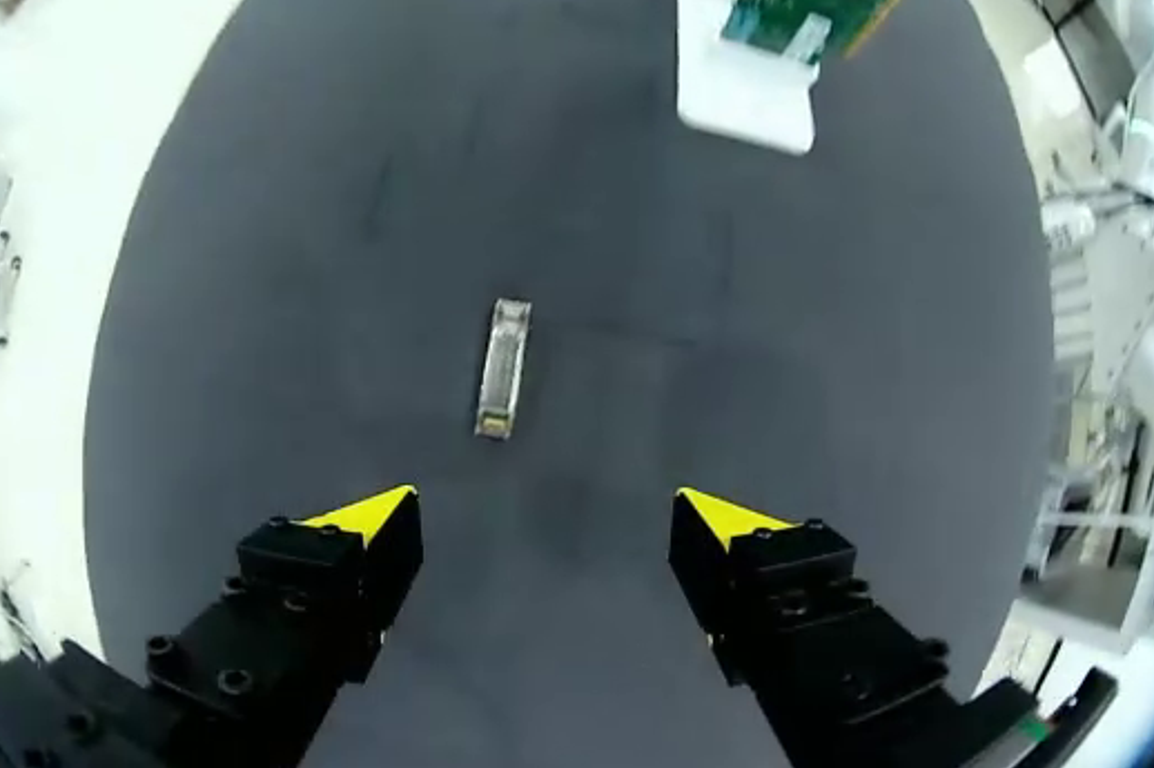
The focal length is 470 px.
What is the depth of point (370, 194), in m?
0.209
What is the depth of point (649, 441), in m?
0.196
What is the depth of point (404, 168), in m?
0.212
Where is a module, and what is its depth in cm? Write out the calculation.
Pixel: (502, 370)
Edge pixels: (491, 436), (514, 298)
Span in the image = √((514 − 491)² + (436 − 298)²) = 140 px
True span ≈ 5.9 cm
Distance from the camera = focal length × true span / span in the image = 470 × 5.9 / 140 = 19.8 cm
